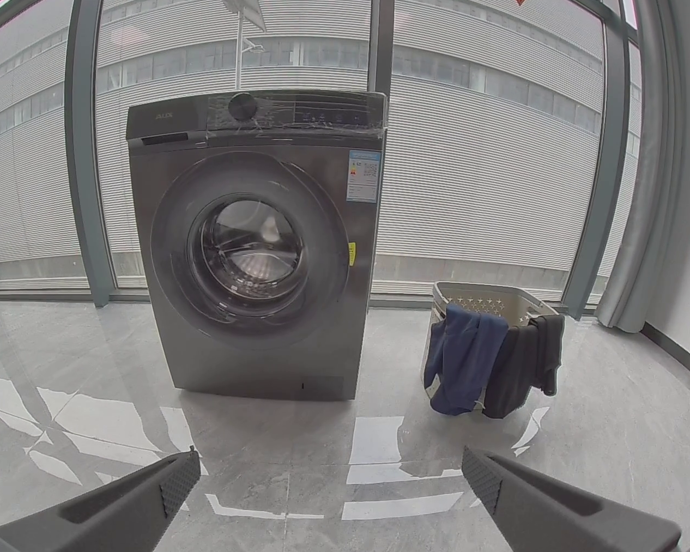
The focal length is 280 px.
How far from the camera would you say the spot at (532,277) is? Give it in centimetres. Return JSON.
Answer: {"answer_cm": 164.4}
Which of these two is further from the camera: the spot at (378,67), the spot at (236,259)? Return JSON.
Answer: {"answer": "spot at (378,67)"}
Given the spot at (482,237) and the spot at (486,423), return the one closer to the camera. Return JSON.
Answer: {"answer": "spot at (486,423)"}
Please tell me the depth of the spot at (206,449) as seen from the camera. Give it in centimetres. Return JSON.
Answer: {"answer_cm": 60.3}
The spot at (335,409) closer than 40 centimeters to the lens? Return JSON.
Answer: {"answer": false}
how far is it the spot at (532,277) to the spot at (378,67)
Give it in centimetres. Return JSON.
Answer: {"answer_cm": 147.6}
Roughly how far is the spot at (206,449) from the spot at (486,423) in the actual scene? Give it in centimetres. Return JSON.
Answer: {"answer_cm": 83.0}
